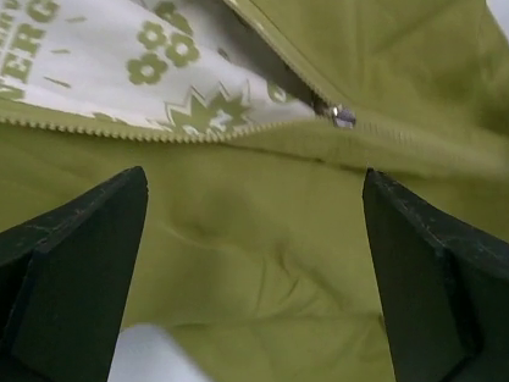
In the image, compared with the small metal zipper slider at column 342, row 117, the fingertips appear lower.
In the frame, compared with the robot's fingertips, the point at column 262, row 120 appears higher.
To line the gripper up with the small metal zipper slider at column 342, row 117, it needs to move 4.6 centimetres to the right.
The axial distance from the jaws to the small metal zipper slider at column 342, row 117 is 9.5 centimetres.
